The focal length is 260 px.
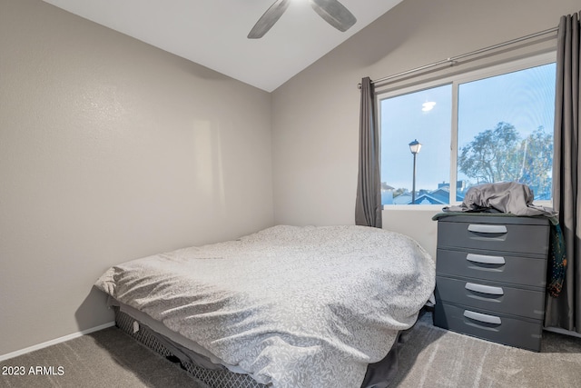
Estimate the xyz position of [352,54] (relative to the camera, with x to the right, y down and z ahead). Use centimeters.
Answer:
(67, -151, 284)

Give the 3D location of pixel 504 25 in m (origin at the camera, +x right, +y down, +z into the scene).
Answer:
(1.66, -1.30, 2.04)

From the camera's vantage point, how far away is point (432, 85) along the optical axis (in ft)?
8.14

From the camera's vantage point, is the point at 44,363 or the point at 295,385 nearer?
the point at 295,385

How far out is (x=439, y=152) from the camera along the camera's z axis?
8.14ft

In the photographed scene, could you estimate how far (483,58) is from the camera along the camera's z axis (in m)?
2.15

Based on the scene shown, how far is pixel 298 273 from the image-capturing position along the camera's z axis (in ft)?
5.17

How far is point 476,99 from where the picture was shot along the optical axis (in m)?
2.30

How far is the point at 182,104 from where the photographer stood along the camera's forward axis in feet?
8.50

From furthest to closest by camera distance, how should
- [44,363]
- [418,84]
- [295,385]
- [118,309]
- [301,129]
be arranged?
1. [301,129]
2. [418,84]
3. [118,309]
4. [44,363]
5. [295,385]

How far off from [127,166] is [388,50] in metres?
2.66

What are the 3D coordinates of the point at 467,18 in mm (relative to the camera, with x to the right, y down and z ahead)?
(1479, -1460, 2193)

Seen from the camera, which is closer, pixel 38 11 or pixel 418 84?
pixel 38 11

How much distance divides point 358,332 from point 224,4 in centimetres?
248

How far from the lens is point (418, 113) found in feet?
8.60

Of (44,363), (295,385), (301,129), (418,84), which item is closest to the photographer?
(295,385)

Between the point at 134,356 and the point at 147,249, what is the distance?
0.87 m

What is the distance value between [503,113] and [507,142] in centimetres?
25

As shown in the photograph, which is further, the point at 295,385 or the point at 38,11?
the point at 38,11

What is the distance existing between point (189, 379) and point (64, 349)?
1033 millimetres

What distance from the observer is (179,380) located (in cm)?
148

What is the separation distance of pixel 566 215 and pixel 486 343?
3.28 ft

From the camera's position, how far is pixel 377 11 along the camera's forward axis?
2.58 metres
